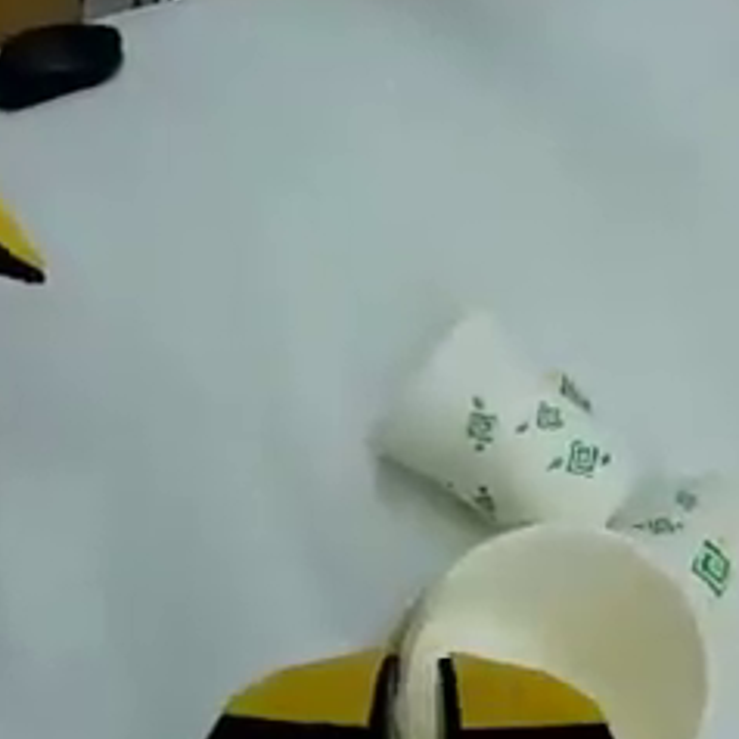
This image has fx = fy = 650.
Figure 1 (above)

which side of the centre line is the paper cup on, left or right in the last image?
Right
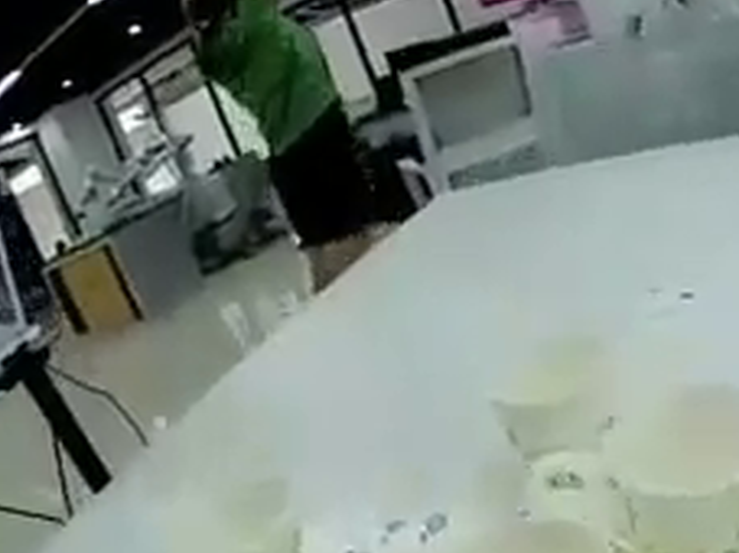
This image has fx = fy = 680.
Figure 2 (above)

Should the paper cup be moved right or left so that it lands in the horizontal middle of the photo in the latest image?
Left
